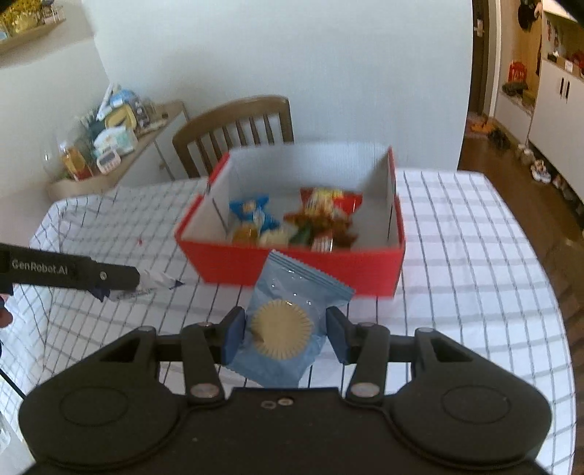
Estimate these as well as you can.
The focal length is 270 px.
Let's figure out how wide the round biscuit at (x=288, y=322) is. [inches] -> Around 1.2 inches across.
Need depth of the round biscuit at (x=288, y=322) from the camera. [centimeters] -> Its depth is about 13.6 centimeters.
